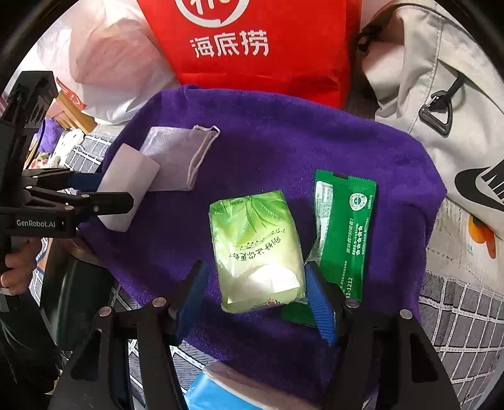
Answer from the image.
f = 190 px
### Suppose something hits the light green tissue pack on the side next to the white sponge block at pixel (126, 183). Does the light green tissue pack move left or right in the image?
Right.

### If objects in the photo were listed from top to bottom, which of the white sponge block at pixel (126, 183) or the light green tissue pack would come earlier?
The white sponge block.

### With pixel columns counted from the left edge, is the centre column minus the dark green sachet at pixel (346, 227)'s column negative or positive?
Negative.

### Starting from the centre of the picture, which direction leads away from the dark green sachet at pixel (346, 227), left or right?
Left.

